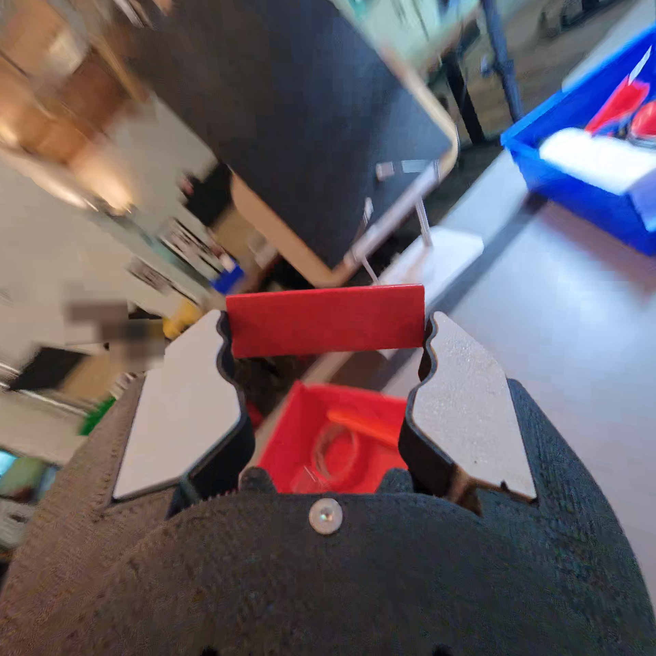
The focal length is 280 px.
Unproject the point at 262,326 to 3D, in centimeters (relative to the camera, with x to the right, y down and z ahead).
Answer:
(-3.0, -0.1, 12.7)

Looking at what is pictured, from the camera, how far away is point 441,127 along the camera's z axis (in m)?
0.443

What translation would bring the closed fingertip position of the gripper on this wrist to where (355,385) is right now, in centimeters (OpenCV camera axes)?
(5.2, 11.7, 37.5)

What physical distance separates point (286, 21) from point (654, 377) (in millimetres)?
642

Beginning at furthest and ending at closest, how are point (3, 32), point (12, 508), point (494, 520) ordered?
point (12, 508) > point (3, 32) > point (494, 520)

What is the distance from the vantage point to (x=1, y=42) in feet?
8.923

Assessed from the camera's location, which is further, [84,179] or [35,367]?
[84,179]

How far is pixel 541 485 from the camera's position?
0.193 ft

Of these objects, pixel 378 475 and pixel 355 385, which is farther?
pixel 355 385

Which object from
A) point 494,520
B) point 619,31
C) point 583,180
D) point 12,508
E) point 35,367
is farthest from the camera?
point 12,508

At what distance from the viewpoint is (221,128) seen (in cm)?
42.6

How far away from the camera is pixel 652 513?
0.217m

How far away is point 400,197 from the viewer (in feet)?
1.487

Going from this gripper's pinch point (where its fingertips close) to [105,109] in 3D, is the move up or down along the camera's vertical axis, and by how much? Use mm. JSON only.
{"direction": "up", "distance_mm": 3207}

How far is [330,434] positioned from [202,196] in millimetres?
1411

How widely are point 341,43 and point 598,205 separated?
0.426 meters

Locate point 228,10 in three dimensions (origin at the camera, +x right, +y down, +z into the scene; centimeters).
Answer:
(-14.7, -46.7, 40.4)

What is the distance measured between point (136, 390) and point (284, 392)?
6.517 feet

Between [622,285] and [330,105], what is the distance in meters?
0.464

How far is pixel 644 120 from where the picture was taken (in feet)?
1.042

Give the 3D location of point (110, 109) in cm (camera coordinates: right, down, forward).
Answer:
(-324.4, -326.4, 410.5)

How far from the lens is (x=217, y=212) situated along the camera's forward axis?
4.822ft

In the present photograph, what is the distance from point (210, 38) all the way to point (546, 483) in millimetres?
621

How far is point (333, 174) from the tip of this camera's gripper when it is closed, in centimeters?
38.5

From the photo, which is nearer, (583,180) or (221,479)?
(221,479)

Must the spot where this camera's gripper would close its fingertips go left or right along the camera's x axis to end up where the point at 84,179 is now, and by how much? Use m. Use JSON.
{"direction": "left", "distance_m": 3.754}

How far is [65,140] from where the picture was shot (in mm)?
3956
